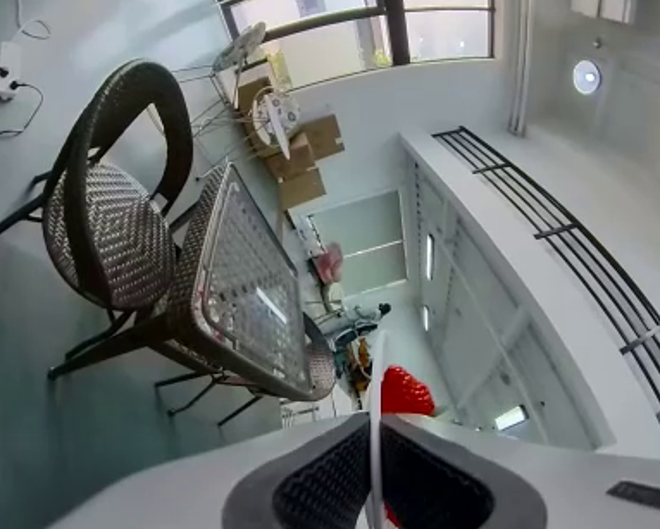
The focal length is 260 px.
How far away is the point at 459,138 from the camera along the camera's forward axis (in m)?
3.87

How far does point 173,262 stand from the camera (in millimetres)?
725

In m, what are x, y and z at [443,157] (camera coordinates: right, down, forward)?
(1.538, -1.525, 3.293)

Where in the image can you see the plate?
(373, 454)

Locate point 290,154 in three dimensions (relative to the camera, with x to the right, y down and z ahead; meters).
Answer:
(-0.571, -1.534, 3.545)

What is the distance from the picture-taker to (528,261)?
6.245 ft

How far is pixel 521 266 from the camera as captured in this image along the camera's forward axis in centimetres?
189.8

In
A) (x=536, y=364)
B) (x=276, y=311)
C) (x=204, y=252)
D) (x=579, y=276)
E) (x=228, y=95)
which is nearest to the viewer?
(x=204, y=252)

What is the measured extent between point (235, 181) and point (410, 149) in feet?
12.08

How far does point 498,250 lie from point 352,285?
4588 mm

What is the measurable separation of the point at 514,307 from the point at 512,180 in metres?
1.71

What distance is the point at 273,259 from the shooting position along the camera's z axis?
0.95 meters

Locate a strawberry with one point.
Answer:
(405, 392)

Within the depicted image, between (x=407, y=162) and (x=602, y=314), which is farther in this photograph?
(x=407, y=162)

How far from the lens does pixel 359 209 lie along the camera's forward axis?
16.680 feet

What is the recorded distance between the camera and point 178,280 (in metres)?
0.46

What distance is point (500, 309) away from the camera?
2.71 metres

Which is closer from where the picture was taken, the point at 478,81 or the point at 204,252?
the point at 204,252

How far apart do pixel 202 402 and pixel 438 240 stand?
13.518ft
